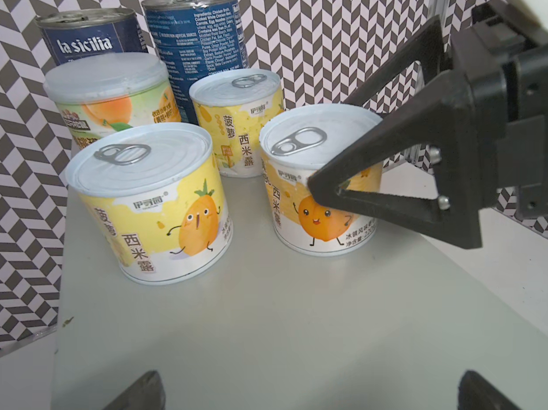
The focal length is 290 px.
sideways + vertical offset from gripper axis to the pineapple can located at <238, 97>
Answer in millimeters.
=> left: 48 and up: 64
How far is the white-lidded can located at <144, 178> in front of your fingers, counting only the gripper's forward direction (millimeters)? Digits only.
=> 82
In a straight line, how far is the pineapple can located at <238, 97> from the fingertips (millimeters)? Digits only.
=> 198
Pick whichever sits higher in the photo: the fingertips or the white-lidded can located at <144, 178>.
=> the white-lidded can located at <144, 178>
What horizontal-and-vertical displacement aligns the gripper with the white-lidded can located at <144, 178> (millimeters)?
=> left: 80 and up: 37
